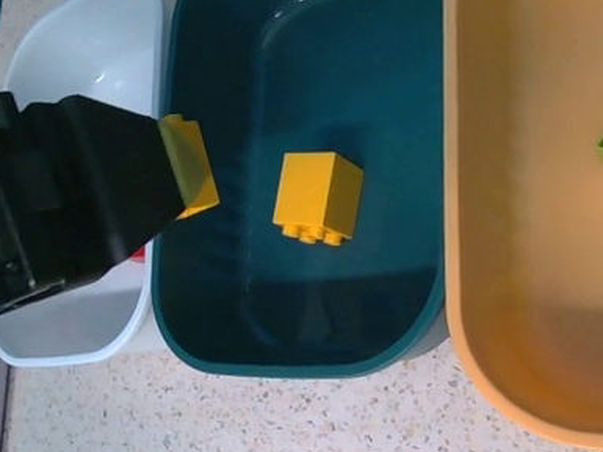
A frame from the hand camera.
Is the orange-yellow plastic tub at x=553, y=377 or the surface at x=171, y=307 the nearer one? The orange-yellow plastic tub at x=553, y=377
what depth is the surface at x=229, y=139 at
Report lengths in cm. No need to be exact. 38 cm
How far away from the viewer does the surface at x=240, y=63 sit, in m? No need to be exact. 0.40 m
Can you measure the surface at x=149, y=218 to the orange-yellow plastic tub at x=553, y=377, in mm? 178 mm
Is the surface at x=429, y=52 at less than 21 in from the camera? Yep
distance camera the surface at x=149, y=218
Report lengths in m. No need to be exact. 0.23 m
